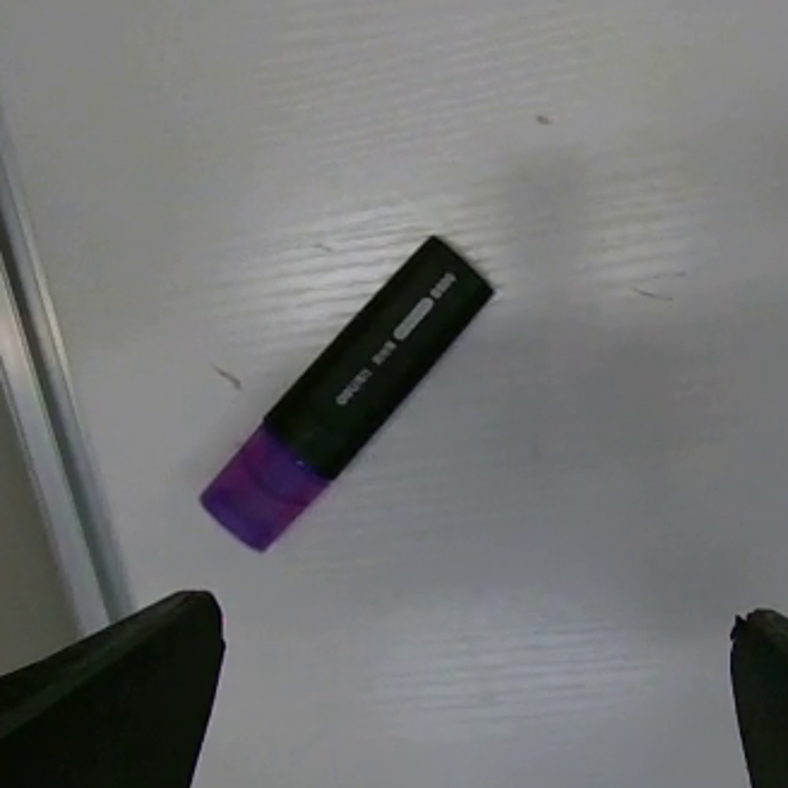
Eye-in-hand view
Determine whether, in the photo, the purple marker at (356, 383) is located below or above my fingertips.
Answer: above
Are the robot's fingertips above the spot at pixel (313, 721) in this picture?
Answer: yes
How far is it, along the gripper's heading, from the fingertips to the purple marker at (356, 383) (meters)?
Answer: 0.117 meters
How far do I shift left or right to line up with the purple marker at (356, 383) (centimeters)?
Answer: 3.8 centimeters left
